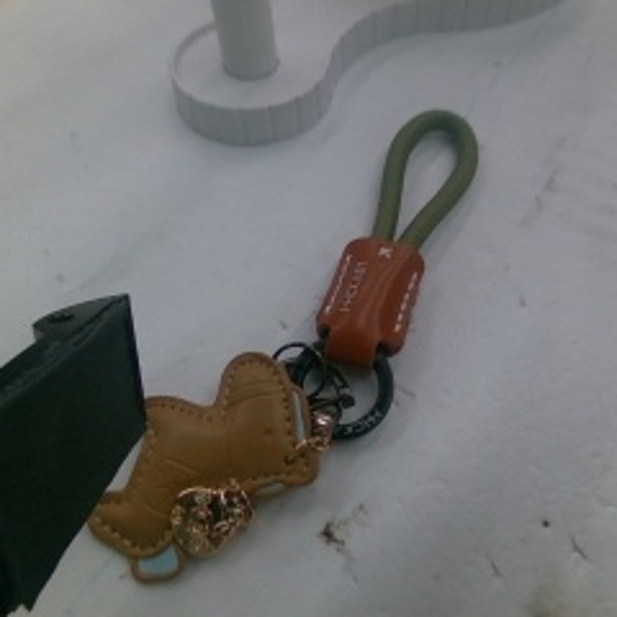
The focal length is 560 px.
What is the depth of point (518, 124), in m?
0.209
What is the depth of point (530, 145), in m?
0.203
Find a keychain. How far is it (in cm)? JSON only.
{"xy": [232, 451], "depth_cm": 13.0}
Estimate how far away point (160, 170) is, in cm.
19.2
